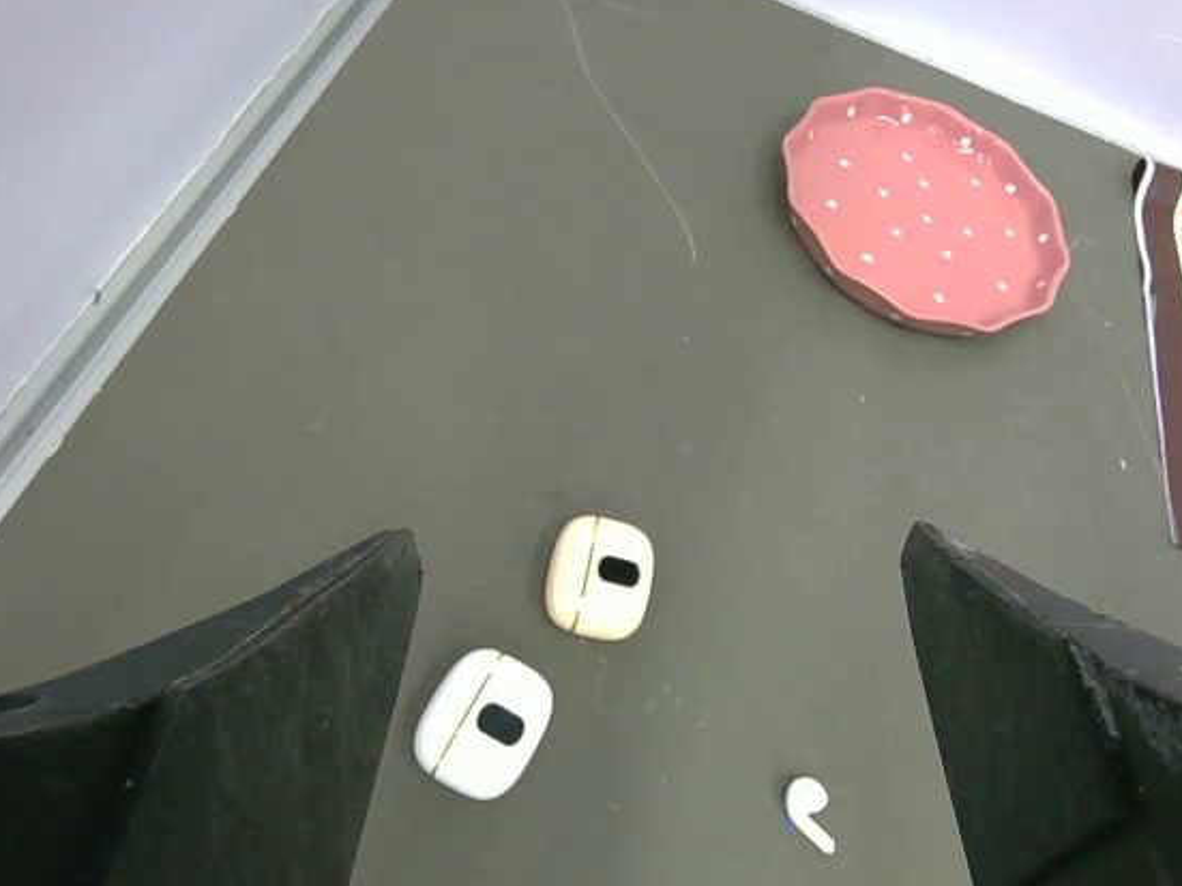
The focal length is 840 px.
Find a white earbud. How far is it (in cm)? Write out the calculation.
Pixel: (805, 799)
Endpoints: (805, 777), (811, 841)
Apparent size = √((811 − 805)² + (841 − 777)²) = 64 px
Physical size ≈ 2.6 cm
Depth = focal length × physical size / apparent size = 840 × 2.6 / 64 = 34.1 cm
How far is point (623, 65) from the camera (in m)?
0.551
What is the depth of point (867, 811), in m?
0.364
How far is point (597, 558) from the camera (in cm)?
36.3
